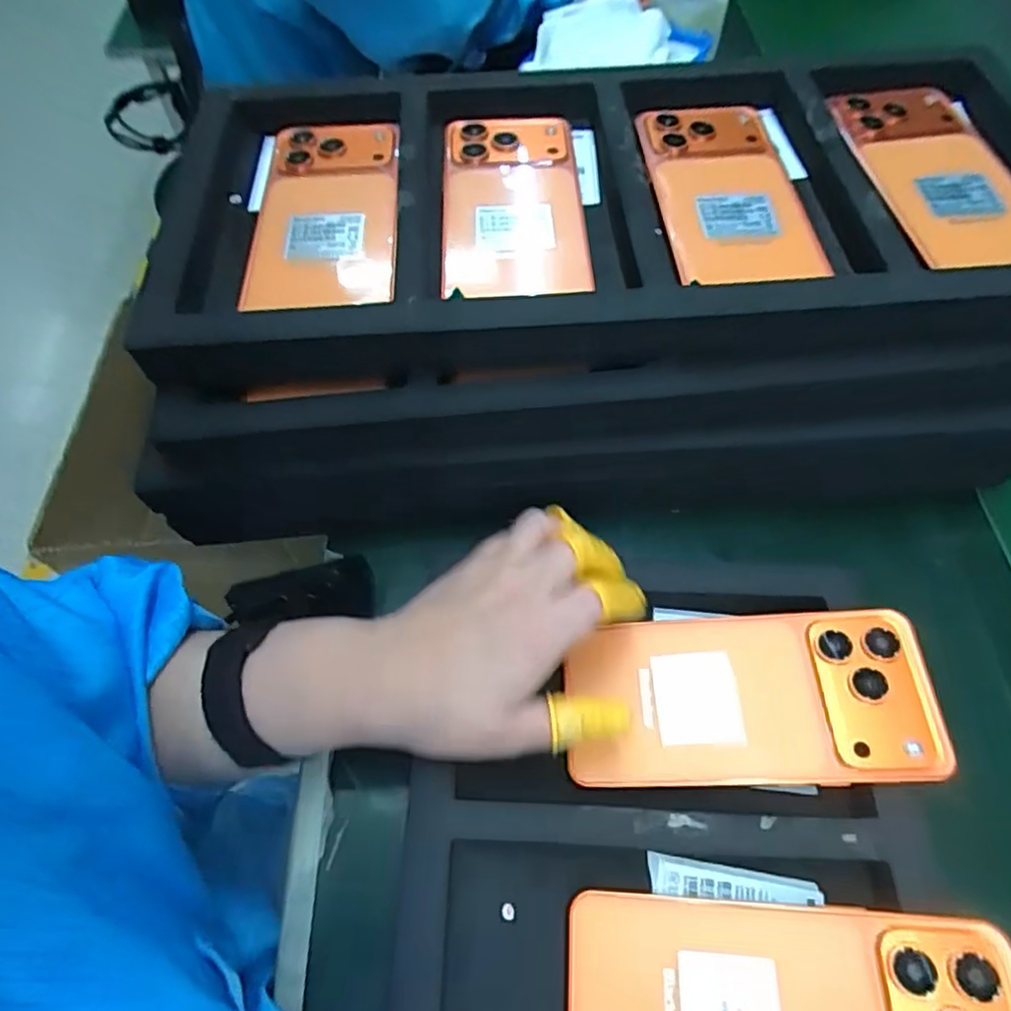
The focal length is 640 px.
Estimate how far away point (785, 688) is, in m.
0.292
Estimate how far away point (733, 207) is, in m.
0.343
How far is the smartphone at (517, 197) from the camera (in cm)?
35.6
